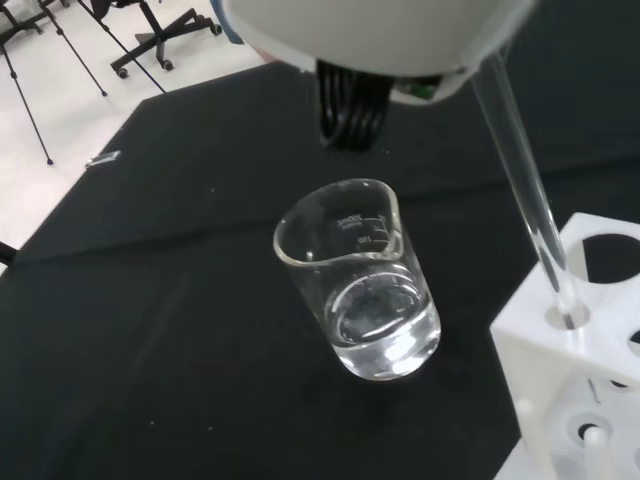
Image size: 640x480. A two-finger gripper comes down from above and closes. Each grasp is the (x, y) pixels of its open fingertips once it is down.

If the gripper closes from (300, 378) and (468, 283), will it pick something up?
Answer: No

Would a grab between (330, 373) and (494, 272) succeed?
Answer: No

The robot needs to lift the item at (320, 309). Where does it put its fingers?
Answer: [[277, 297], [429, 226]]

